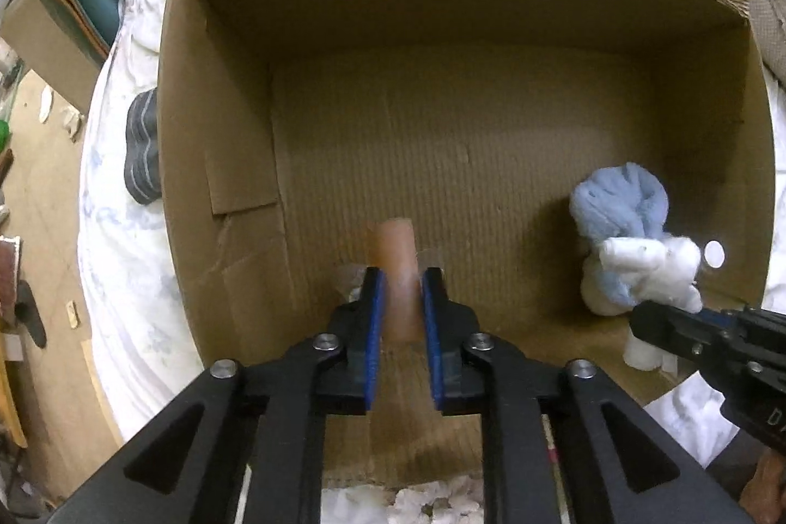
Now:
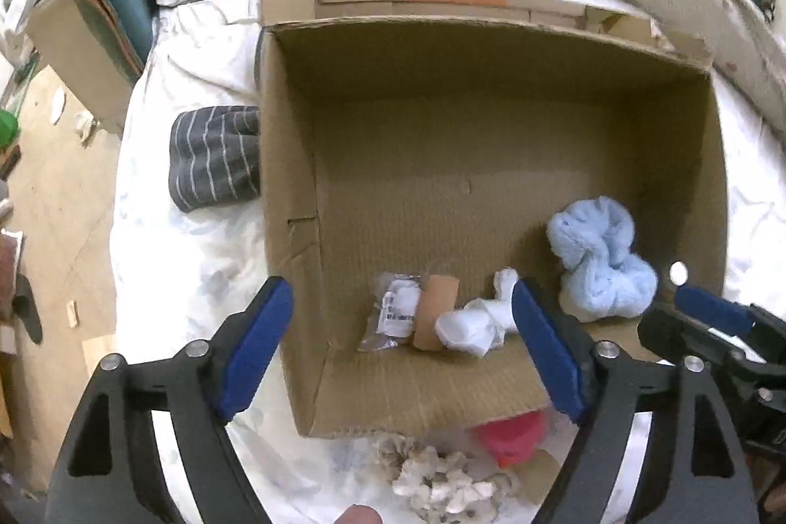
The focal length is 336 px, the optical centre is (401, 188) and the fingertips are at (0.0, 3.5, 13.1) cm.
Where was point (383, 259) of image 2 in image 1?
[362, 248]
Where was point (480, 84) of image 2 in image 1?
[473, 25]
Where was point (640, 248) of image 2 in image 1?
[670, 225]
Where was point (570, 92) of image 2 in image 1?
[585, 37]
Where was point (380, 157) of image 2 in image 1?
[353, 120]
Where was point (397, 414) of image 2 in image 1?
[380, 455]
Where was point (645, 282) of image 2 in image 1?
[682, 266]
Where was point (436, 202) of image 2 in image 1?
[427, 174]
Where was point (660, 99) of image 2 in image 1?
[689, 49]
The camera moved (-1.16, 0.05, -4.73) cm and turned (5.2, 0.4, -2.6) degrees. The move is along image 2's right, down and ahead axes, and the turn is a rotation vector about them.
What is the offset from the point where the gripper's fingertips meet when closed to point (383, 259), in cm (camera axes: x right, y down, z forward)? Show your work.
Match in image 1: (362, 248)
Lens distortion: small
With the camera's turn undone = (362, 248) rotated by (-5.2, -0.4, 2.6) degrees = (355, 278)
Shift in x = 355 - 383 = -28 px
Pixels from centre = 355 - 401 = -46 px
Depth = (focal length × move right - pixels from centre × move ahead) / shift = (336 × (-1.16) - (-46) × (-4.73)) / (-28) = (-389.76 - 217.58) / (-28) = -607.34 / (-28) = 21.7 cm
Right of the camera = (x - centre x) × depth / focal length = (383 - 401) × 21.7 / 336 = -1.2 cm
Down from the camera = (y - centre y) × depth / focal length = (259 - 188) × 21.7 / 336 = 4.6 cm
From the fingertips = (right, down, depth) - fingertips = (-1.2, 4.6, 21.7) - (0.0, 3.5, 13.1) = (-1.2, 1.1, 8.6) cm
Would closing now pinch that exact spot? no
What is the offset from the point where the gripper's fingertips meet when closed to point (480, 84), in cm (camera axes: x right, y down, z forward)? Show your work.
Match in image 1: (473, 25)
Lens distortion: too large to triangulate
Estimated depth ≈ 21.0 cm
Right of the camera ≈ 5.2 cm
Down from the camera ≈ -6.9 cm
From the fingertips = (right, down, depth) - fingertips = (5.2, -6.9, 21.0) - (0.0, 3.5, 13.1) = (5.2, -10.4, 7.9) cm
Would closing now pinch that exact spot? no
